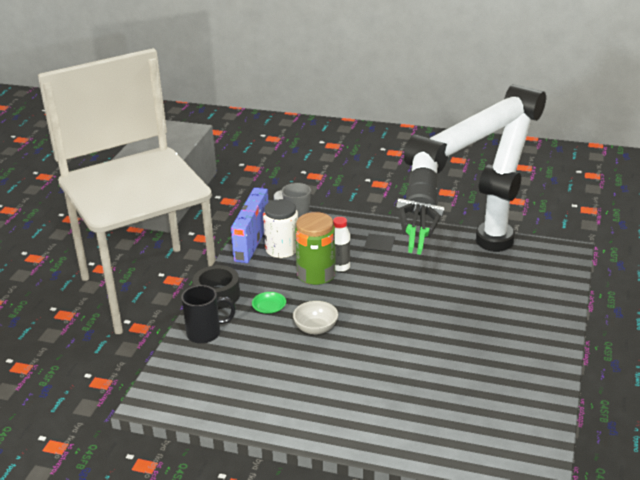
**Depth estimate for the bowl at x=269, y=302, please. (Unit: metres)**
approximately 2.12 m

**Estimate, in the real 3D scene, the distance from the box at x=249, y=226 to the bowl at x=269, y=302. (Unit: metres)**
approximately 0.21 m

**Which sits further from the lens, the jar at x=280, y=228 or the spot at x=551, y=199?**
the spot at x=551, y=199

**How far does the box at x=249, y=226 lie from the point of view of this shot (metres)?**
approximately 2.23 m

**What's the depth to the spot at x=342, y=258 (metres)?**
approximately 2.20 m

**Please tell me the depth of the spot at x=301, y=267 as seen from the camera. (Unit: metres)**
approximately 2.16 m

